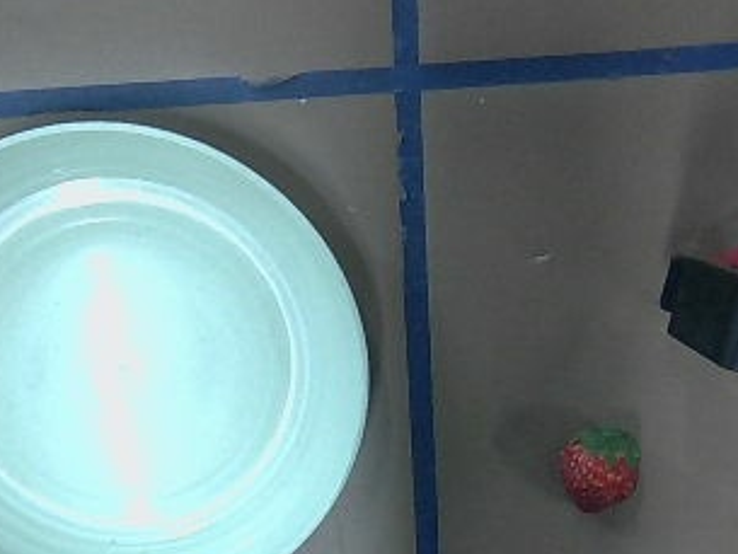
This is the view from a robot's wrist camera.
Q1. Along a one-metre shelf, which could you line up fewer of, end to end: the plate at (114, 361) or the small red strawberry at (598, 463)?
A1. the plate

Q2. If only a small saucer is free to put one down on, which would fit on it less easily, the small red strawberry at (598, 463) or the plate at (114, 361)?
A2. the plate

